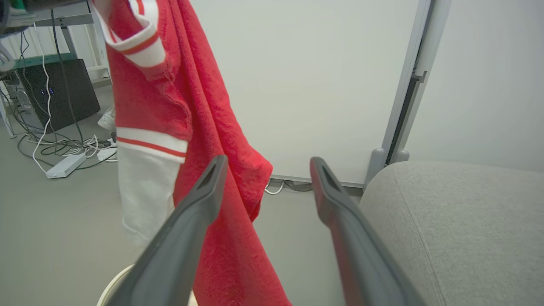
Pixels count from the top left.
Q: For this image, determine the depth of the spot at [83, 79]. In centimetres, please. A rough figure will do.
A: 171cm
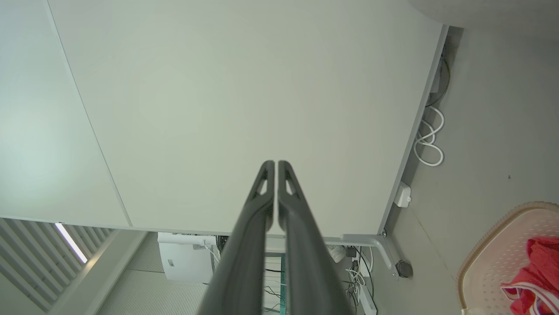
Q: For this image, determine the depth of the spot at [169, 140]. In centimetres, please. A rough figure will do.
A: 77cm
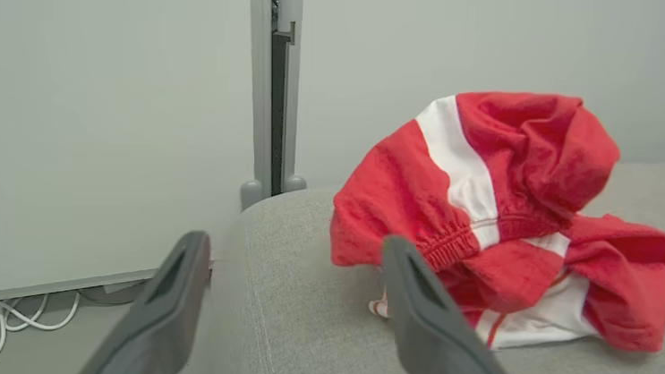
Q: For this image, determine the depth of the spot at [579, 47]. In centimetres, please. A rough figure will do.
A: 86cm
